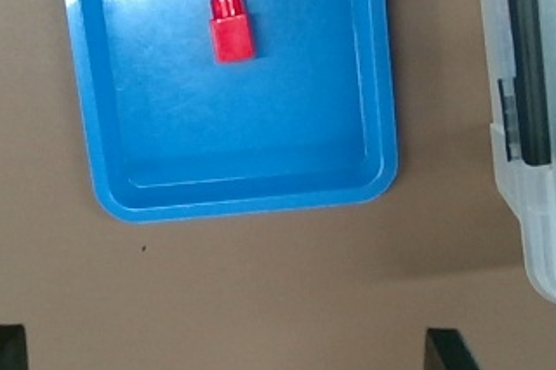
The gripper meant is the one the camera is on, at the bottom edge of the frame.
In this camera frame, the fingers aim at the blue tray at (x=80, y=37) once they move up.
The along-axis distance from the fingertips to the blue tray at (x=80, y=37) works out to 41.4 cm.
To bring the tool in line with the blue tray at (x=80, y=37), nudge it left.
